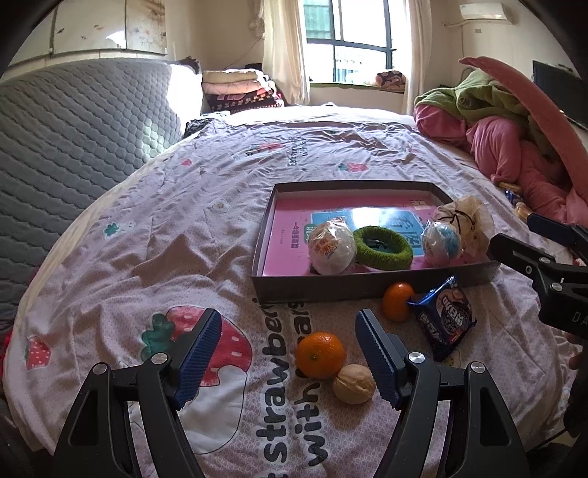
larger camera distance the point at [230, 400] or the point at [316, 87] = The point at [316, 87]
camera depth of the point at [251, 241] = 0.303m
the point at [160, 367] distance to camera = 0.064m
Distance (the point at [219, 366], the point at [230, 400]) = 0.032m
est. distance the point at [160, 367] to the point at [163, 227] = 0.319m
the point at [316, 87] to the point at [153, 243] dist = 2.837m
